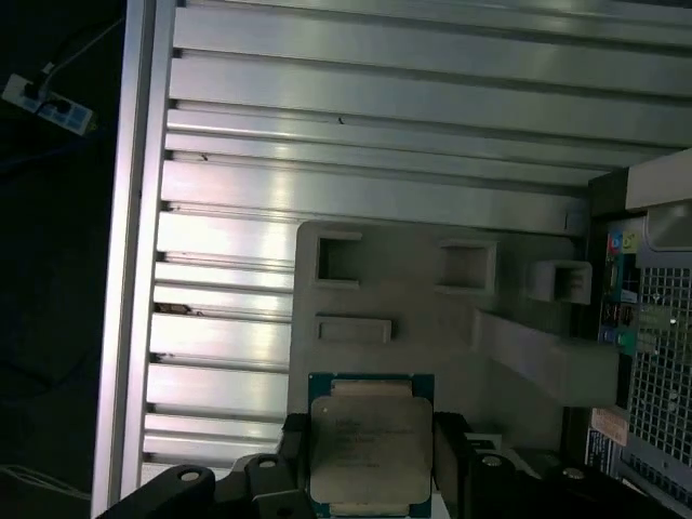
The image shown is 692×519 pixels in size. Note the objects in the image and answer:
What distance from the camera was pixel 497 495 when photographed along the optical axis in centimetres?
10.1

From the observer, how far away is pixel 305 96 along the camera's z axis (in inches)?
12.97

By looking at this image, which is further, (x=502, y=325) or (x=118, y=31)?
(x=118, y=31)

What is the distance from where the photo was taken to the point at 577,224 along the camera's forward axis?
1.099ft

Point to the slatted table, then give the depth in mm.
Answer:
(325, 162), 331 mm

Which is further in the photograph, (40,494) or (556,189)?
(40,494)

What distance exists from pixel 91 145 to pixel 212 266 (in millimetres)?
980

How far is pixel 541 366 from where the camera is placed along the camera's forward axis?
21.3cm

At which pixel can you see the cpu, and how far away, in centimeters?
(370, 446), 14.9 centimeters

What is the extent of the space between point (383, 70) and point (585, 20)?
164mm

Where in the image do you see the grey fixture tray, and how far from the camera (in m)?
(411, 314), 0.328 m

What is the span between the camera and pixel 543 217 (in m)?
0.34

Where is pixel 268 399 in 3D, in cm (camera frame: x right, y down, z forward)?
(-5.9, 10.4, 33.4)

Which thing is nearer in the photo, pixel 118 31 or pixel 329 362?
pixel 329 362

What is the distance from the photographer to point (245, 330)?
332mm

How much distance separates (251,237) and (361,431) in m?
0.21

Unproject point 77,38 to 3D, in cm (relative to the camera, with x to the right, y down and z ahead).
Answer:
(-68.3, -58.2, 108.4)

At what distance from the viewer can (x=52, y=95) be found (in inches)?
41.98

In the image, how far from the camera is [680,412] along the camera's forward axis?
0.802 feet

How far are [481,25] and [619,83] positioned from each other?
0.385 feet
